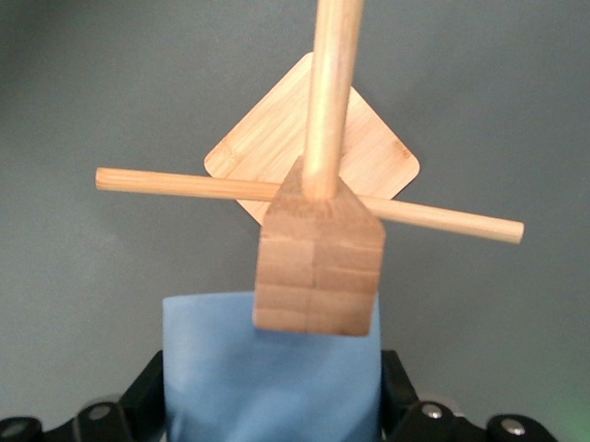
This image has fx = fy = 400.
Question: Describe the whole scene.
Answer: Light wooden pieces, including rods, a flat board and a block-like piece, overlap one another against a plain grey surface. A blue cloth-like or sheet-like item is at the bottom, with black gripper parts on either side of it.

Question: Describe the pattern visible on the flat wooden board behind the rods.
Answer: It has a light wood grain with fine streaks.

Question: Range to the point at (272, 392) (cm)? Use a full sentence.
Answer: Looking through the camera, the point at (272, 392) is about 11.2 centimetres away.

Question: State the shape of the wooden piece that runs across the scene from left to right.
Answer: It is a long, straight, slender rod.

